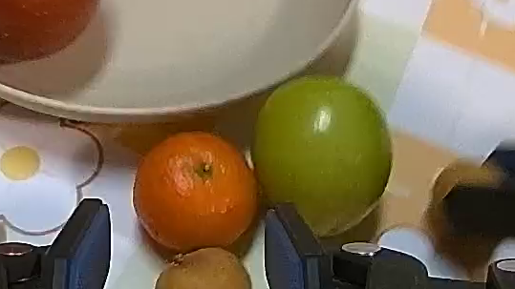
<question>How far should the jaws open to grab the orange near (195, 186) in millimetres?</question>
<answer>The orange near (195, 186): about 37 millimeters.</answer>
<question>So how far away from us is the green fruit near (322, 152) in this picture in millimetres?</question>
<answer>209 millimeters or so.</answer>
